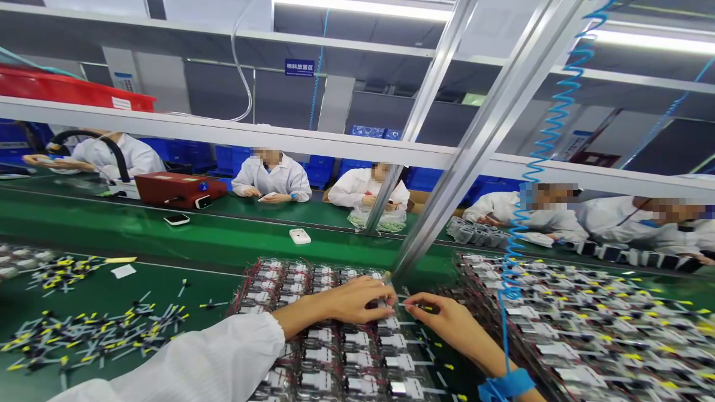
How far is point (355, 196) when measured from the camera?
1036 millimetres

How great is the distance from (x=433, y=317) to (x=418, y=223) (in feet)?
0.70

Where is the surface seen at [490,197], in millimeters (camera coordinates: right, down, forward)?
(902, -27, 1516)

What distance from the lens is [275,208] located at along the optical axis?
1037 millimetres

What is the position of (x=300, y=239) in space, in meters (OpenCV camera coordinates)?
(-0.217, 0.192, 0.684)

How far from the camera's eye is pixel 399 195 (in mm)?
1231

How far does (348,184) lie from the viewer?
3.729 feet

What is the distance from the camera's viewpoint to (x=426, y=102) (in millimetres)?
599

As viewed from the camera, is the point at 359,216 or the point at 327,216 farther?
the point at 327,216

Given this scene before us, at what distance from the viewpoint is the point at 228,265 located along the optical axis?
0.61 metres

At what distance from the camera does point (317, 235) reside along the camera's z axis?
29.54 inches

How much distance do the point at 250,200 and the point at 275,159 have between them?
1.169 feet

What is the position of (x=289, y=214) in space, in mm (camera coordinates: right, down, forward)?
(-384, 102, 1018)

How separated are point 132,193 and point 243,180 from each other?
0.52 m

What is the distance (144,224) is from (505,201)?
7.229 feet

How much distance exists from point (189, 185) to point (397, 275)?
0.91m

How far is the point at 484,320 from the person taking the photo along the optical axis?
1.303ft

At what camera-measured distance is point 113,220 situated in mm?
781

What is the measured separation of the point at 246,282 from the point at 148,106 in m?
0.71
